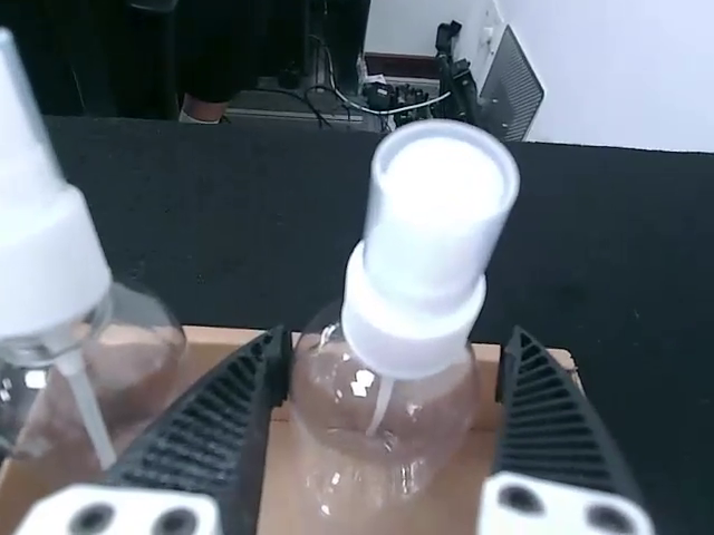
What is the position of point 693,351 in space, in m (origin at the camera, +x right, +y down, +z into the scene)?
(0.145, 0.037, 0.214)

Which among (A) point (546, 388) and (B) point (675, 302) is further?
(B) point (675, 302)

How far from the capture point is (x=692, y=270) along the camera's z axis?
0.24 metres

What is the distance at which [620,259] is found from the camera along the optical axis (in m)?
0.24

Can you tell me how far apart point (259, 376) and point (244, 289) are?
0.11 m

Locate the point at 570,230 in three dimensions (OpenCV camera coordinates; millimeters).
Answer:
(107, -16, 245)

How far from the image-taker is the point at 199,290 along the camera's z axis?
212mm

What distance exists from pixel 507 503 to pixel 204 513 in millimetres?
45

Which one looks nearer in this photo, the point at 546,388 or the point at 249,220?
the point at 546,388

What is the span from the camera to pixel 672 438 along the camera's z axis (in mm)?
192

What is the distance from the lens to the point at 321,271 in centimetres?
22.1

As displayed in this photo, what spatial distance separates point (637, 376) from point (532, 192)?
99mm

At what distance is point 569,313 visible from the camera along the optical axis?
8.57 inches

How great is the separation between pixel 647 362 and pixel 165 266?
20.5 cm

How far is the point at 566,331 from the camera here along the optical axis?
213 mm

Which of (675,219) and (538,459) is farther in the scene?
(675,219)

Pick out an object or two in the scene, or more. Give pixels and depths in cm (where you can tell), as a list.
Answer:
- brown cardboard box (219, 348): 16.8 cm
- sprayer (39, 256)

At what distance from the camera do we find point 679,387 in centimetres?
20.4
